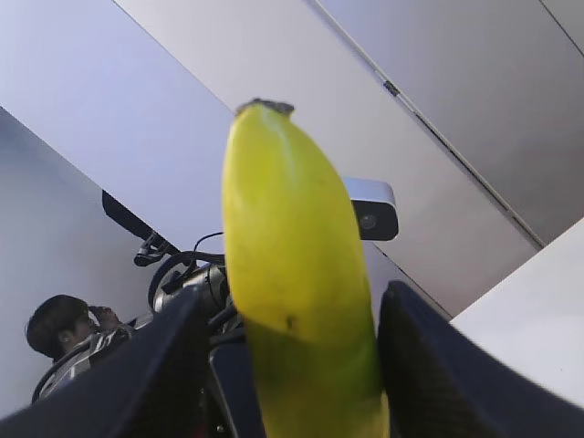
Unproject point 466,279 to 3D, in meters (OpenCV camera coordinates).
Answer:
(0.496, 0.224, 1.292)

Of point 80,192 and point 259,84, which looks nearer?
point 259,84

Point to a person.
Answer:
[64,333]

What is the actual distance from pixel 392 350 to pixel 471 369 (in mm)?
29

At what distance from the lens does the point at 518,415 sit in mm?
63

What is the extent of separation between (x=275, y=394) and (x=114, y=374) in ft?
0.152

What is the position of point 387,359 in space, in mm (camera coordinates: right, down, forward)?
(22, 38, 108)

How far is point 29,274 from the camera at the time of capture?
2.059 m

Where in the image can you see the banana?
(292, 274)

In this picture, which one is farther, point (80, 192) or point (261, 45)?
point (80, 192)

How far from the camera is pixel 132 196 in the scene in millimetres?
1175

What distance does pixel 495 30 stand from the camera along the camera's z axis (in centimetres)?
110.0

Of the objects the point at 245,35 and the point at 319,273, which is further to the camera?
the point at 245,35

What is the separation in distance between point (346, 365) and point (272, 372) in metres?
0.018

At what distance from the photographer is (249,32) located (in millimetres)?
1059

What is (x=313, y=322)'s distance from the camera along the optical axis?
102mm

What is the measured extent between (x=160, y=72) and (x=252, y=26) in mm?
252

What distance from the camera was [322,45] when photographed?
3.516 ft

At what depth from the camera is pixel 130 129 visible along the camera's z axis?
44.44 inches
